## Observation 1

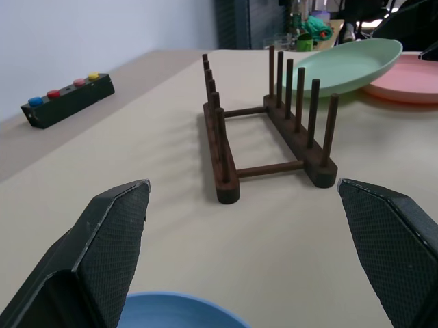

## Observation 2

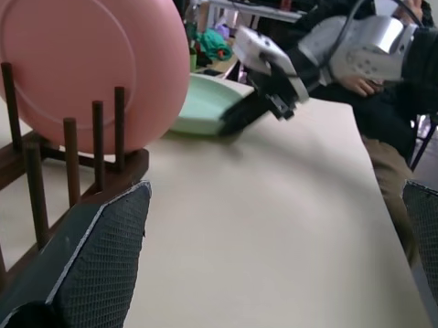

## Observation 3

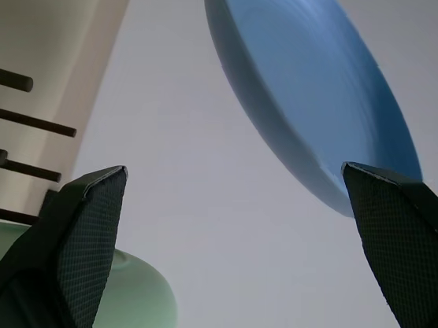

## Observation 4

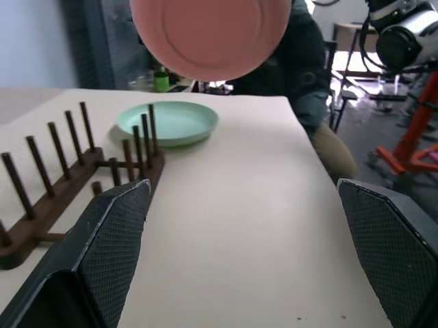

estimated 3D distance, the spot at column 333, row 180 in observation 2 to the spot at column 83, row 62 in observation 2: 288 mm
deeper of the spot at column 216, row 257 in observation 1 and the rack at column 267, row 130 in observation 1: the rack at column 267, row 130 in observation 1
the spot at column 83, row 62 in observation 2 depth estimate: 297 mm
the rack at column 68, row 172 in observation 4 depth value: 348 mm
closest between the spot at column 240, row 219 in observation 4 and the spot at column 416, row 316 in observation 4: the spot at column 416, row 316 in observation 4
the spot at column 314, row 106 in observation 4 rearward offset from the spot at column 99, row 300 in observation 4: 833 mm
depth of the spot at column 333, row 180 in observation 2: 414 mm
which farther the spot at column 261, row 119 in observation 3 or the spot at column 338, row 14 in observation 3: the spot at column 338, row 14 in observation 3
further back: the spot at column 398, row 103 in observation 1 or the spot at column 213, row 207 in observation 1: the spot at column 398, row 103 in observation 1
